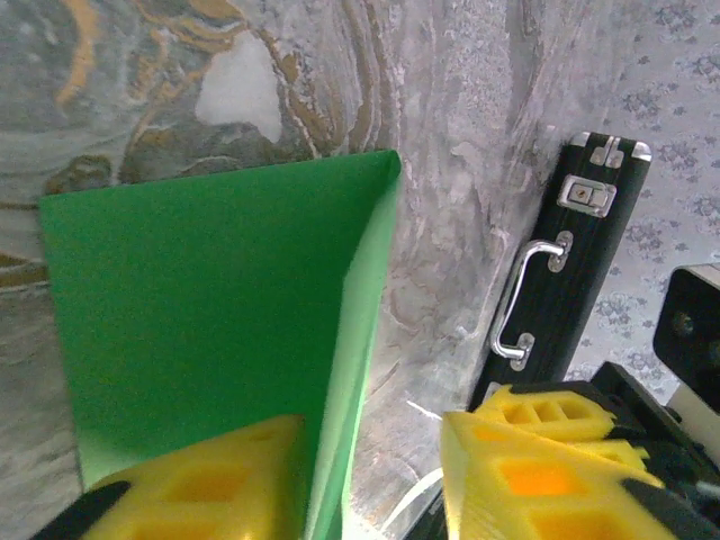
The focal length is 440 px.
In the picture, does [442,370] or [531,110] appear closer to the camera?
[531,110]

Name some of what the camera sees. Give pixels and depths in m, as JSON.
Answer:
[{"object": "paper", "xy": [204, 316], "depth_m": 0.088}]

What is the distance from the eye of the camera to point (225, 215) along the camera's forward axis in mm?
85

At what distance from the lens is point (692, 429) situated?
173 mm

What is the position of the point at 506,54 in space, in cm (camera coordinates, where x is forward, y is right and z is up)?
(18.9, 6.1, 9.3)

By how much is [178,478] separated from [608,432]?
0.15m

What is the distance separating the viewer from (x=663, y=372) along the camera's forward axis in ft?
2.03

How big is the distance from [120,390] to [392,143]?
9.7 centimetres

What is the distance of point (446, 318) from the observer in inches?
9.91

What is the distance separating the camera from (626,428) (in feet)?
0.54

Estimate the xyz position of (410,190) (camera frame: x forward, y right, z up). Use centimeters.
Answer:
(15.6, 1.6, 2.8)

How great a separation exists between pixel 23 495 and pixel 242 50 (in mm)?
85

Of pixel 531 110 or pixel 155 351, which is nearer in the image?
pixel 155 351

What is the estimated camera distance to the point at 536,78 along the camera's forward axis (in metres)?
0.24

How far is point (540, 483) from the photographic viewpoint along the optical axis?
0.07 meters

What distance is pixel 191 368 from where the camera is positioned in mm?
90

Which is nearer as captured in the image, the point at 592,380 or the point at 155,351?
the point at 155,351

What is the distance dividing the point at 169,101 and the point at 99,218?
22 millimetres
